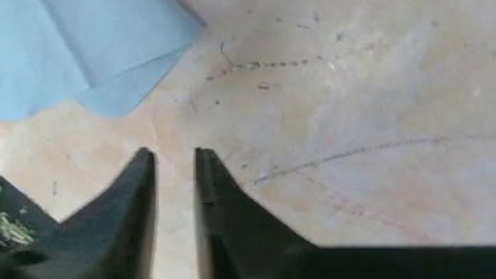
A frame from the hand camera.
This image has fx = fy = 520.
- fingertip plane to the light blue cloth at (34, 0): 48 mm.
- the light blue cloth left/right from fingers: Left by 47 mm.
